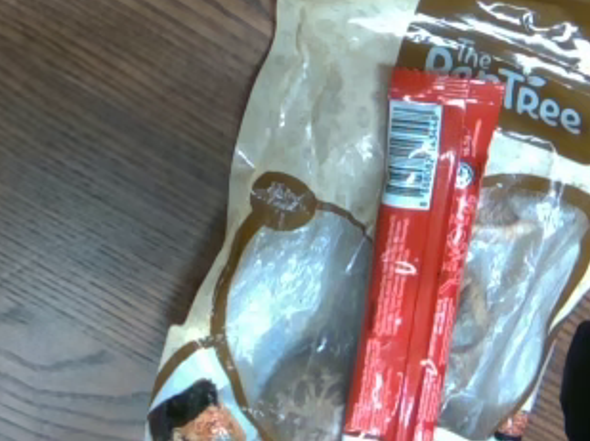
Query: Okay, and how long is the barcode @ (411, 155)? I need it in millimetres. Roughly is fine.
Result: 32 millimetres.
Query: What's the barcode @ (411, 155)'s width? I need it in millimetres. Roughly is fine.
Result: 14 millimetres.
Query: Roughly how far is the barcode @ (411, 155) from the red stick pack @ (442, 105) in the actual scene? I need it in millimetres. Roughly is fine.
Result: 17 millimetres.
